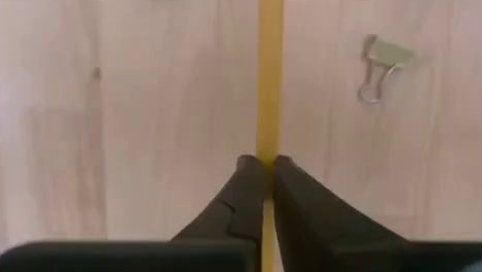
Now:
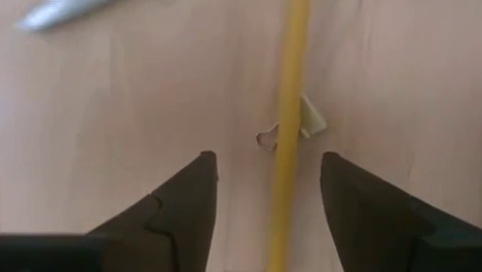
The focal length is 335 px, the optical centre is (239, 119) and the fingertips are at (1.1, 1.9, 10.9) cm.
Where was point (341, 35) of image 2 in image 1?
out of view
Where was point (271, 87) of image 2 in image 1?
[371, 39]
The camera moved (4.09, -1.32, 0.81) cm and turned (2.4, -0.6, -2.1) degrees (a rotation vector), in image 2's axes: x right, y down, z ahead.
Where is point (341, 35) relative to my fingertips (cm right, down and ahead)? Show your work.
Same point in image 1: out of view, so can't triangulate
Depth ≈ 11.8 cm
Right of the camera = (x - centre x) * depth / focal length = (341 - 239) * 11.8 / 335 = 3.6 cm
Down from the camera = (y - centre y) * depth / focal length = (35 - 119) * 11.8 / 335 = -3.0 cm
Offset = (right, down, depth) - fingertips = (3.6, -3.0, 11.8) - (1.1, 1.9, 10.9) = (2.5, -4.9, 0.9) cm
Would the fingertips close on that exact spot? no
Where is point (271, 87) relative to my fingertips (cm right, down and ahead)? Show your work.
Same point in image 1: (371, 39)
Lens distortion: small
Corrected for the turn = (371, 39) rotated by (-2.4, 0.6, 2.1) degrees = (376, 58)
Disparity in x = 376 - 271 = 105 px
Pixels from centre = 376 - 239 = 137 px
Depth = (focal length * move right - pixels from centre * move ahead) / disparity = (335 * 4.09 - 137 * 0.81) / 105 = (1370.15 - 110.97) / 105 = 1259.18 / 105 = 12.0 cm
Right of the camera = (x - centre x) * depth / focal length = (271 - 239) * 12.0 / 335 = 1.1 cm
Down from the camera = (y - centre y) * depth / focal length = (87 - 119) * 12.0 / 335 = -1.1 cm
Offset = (right, down, depth) - fingertips = (1.1, -1.1, 12.0) - (1.1, 1.9, 10.9) = (0.0, -3.0, 1.1) cm
Would the fingertips close on that exact spot? no
